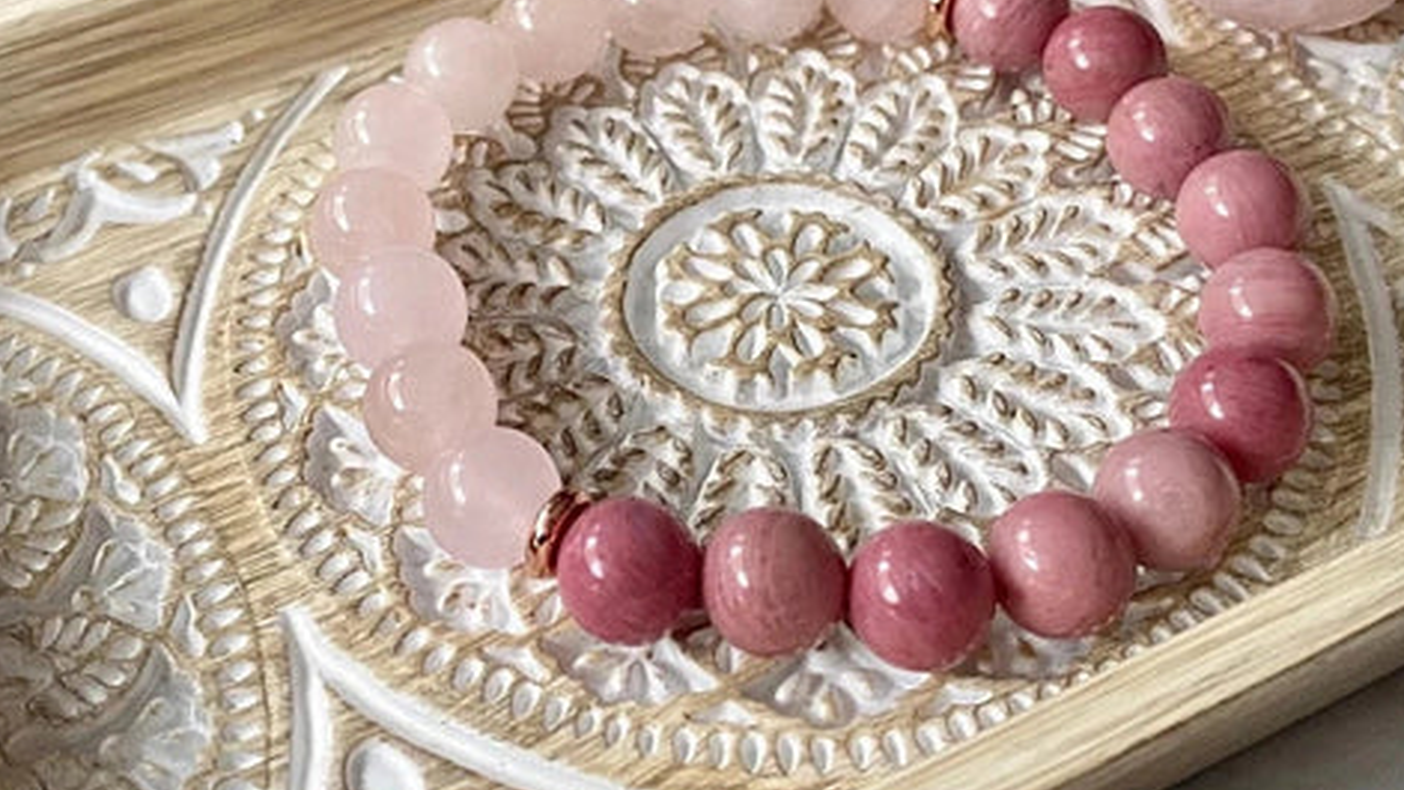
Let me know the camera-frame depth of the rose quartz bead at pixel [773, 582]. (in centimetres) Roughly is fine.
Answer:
Approximately 23 centimetres.
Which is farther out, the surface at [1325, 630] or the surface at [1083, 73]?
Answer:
The surface at [1083, 73].
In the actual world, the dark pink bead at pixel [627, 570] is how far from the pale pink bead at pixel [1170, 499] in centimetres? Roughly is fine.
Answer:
Approximately 3 centimetres.
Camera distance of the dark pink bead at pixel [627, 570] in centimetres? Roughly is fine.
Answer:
Approximately 23 centimetres.
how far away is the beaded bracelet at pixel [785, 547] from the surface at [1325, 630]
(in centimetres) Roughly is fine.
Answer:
Approximately 3 centimetres.
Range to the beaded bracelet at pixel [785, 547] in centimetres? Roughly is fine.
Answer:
Approximately 23 centimetres.
